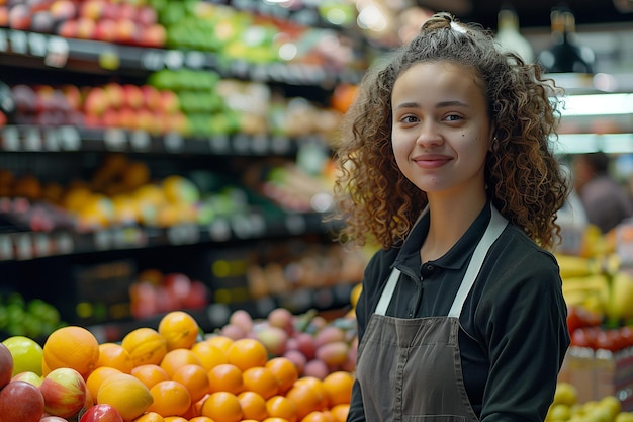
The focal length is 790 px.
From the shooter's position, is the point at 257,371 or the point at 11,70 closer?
the point at 257,371

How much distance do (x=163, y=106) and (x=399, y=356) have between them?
3317 millimetres

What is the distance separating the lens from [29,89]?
3.94 meters

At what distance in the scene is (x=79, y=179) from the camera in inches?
177

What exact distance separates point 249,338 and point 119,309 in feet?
6.53

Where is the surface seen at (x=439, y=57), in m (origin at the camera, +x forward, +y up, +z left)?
(1.60, 0.31, -0.25)

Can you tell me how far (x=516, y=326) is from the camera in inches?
54.5

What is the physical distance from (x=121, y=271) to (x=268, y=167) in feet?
5.37

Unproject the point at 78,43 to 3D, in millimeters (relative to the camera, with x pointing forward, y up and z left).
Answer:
(3955, 839, 1190)

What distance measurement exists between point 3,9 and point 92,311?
1495 mm

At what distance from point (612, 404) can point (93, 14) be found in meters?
3.13

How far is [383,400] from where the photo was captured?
62.9 inches

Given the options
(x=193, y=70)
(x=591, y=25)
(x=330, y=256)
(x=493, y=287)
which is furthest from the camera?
(x=591, y=25)

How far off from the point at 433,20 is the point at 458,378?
2.57 feet

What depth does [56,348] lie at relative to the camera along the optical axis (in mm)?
1632

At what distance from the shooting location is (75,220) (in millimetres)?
3918

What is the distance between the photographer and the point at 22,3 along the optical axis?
12.5 feet

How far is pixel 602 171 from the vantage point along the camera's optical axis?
6844mm

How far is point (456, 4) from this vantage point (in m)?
6.94

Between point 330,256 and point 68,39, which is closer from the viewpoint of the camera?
point 68,39

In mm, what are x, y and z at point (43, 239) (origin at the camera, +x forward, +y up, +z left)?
(3697, -132, 1273)

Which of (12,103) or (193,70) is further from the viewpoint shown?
(193,70)

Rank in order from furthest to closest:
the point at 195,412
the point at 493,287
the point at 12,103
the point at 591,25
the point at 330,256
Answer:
the point at 591,25, the point at 330,256, the point at 12,103, the point at 195,412, the point at 493,287
